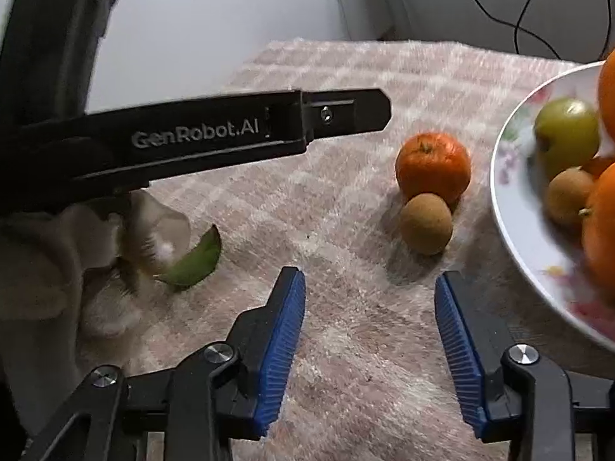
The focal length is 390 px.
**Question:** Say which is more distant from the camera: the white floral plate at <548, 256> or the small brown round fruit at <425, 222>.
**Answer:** the small brown round fruit

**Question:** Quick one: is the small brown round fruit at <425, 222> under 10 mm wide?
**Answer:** nope

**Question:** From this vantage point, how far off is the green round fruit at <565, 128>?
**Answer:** approximately 15.9 cm

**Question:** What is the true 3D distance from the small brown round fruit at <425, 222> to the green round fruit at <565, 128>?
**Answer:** approximately 7.8 cm

